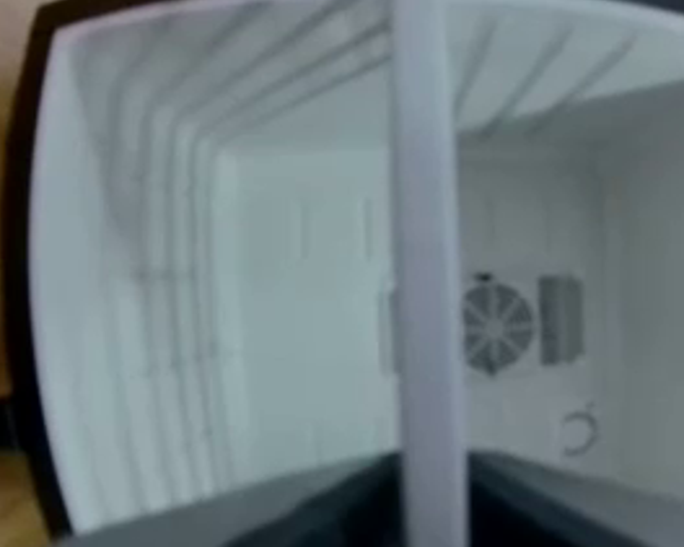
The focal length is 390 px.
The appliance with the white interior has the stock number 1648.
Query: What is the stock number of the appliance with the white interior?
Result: Its stock number is 1648.
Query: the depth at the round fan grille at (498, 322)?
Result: 33.4 centimetres
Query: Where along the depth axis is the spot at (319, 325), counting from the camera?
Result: 35.3 centimetres
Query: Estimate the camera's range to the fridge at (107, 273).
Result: 21.1 centimetres
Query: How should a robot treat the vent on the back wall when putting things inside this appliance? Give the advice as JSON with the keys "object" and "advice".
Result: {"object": "vent on the back wall", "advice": "Leave space in front of it so air can flow, and avoid pushing anything against it."}
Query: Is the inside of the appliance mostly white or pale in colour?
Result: Yes, its interior is mostly white.
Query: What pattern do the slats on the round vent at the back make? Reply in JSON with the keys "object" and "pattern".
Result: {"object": "round vent", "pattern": "spokes radiating from the centre"}
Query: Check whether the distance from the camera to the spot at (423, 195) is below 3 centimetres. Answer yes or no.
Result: no
